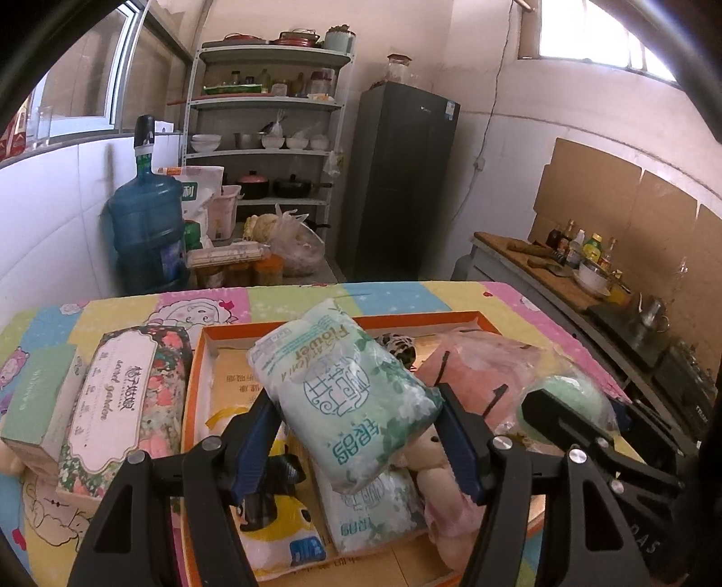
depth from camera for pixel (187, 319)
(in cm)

That's 26.7 cm.

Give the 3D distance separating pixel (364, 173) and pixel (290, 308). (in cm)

Around 161.7 cm, point to point.

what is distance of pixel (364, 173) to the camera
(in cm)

It's about 164.4 cm away.

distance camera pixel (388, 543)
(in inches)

About 4.4 in from the camera.

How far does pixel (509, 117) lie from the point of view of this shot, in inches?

That's 48.6 in.

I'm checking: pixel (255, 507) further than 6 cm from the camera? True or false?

true

